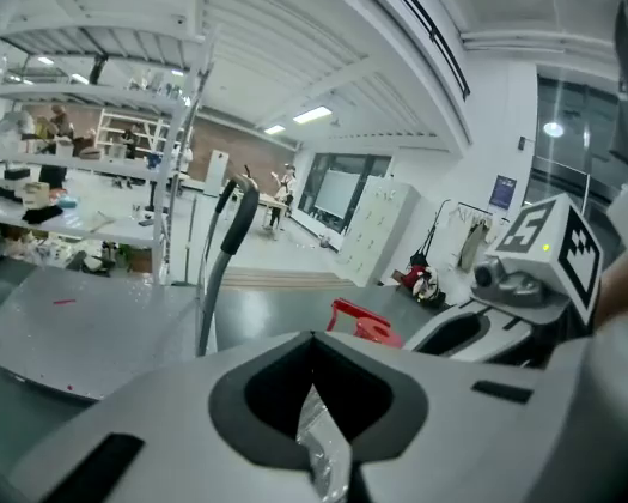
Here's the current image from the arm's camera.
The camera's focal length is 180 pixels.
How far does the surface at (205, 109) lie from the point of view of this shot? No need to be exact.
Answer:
3.8 m
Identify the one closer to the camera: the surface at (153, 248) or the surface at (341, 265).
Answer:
The surface at (153, 248)
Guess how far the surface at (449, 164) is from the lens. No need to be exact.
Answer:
2.3 m
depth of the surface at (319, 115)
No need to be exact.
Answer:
2.6 m
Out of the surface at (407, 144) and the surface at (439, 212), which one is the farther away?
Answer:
The surface at (407, 144)
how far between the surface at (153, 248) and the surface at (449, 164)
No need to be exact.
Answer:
3.8 m
